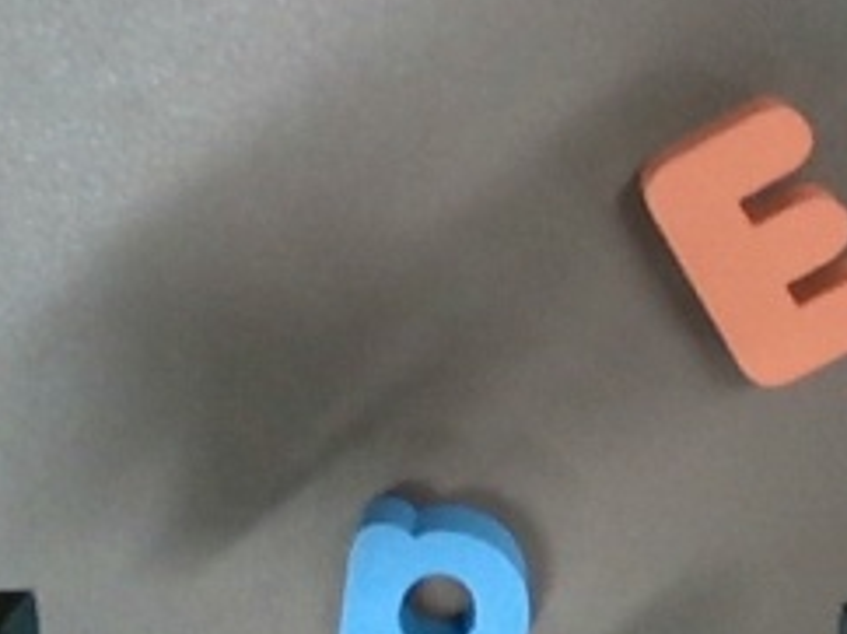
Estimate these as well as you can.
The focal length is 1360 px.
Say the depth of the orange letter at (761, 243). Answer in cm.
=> Close to 16 centimetres.
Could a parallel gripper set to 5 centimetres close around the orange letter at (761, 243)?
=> yes
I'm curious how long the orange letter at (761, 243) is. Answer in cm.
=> Approximately 3 centimetres.
